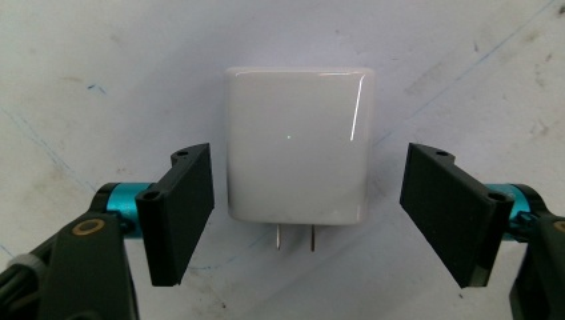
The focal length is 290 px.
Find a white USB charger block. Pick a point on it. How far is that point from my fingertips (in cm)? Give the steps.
Where the fingertips would meet: pixel (308, 165), depth ≈ 11.2 cm
White USB charger block: pixel (300, 110), depth ≈ 9.2 cm
Ahead = object depth − fingertip depth = 9.2 − 11.2 = -2.0 cm
Right of the fingertips ≈ -0.4 cm
Down from the fingertips ≈ -1.8 cm
Straight-line distance = √(ahead² + right² + down²) = √((-2.0)² + (-0.4)² + (-1.8)²) = 2.7 cm
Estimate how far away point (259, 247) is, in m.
0.124
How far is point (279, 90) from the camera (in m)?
0.092
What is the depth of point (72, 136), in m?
0.119
